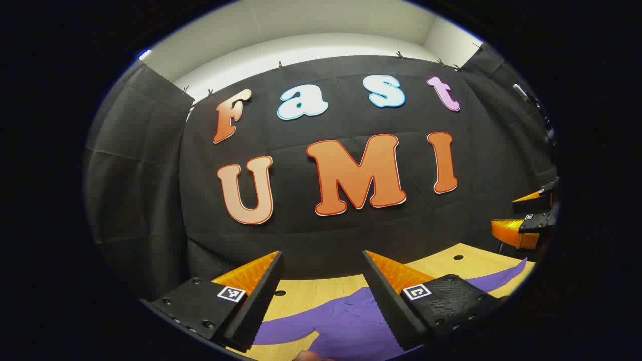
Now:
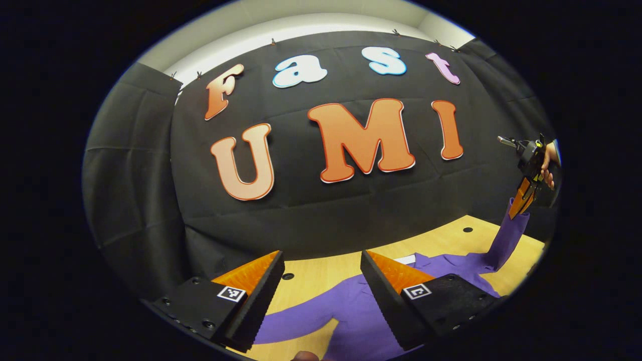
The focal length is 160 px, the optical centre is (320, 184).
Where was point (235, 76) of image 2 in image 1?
[243, 101]
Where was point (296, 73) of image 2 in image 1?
[299, 105]
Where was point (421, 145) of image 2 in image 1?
[413, 180]
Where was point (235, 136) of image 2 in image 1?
[240, 164]
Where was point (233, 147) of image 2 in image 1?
[238, 174]
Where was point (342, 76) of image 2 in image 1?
[342, 110]
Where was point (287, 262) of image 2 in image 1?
[281, 281]
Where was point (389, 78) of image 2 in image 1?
[387, 112]
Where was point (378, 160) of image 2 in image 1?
[370, 196]
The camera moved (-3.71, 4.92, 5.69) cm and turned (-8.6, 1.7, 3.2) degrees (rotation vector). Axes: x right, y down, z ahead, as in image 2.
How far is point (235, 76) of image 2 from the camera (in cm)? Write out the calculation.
Match in image 1: (243, 101)
Lens distortion: too large to triangulate
Estimated depth ~ 56.1 cm
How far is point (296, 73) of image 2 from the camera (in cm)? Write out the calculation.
Match in image 1: (299, 105)
Lens distortion: too large to triangulate
Estimated depth ~ 54.9 cm
